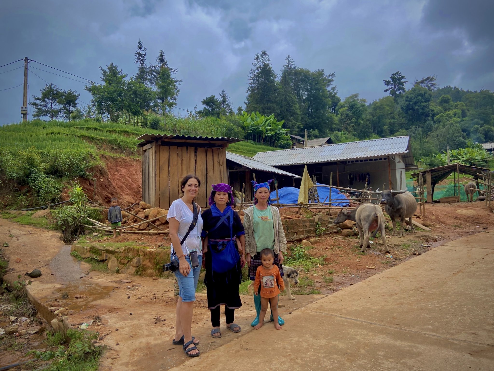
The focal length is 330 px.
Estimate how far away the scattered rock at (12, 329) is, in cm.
469.9
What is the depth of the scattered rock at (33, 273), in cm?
665.2
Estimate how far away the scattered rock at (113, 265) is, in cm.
712.1
